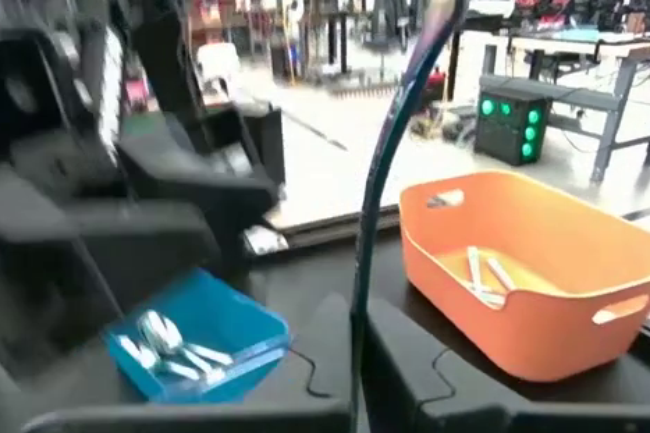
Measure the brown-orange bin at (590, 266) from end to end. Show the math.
Real span ≈ 27.9 cm
Edge pixels: (401, 219), (638, 330)
Apparent span = √((638 - 401)² + (330 - 219)²) = 262 px
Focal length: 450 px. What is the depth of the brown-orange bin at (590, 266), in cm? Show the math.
Distance = focal length × real span / apparent span = 450 × 27.9 / 262 = 47.9 cm
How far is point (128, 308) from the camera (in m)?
0.13
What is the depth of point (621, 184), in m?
2.72
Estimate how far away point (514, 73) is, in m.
3.44
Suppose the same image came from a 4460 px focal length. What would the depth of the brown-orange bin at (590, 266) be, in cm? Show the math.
Distance = focal length × real span / apparent span = 4460 × 27.9 / 262 = 474.9 cm
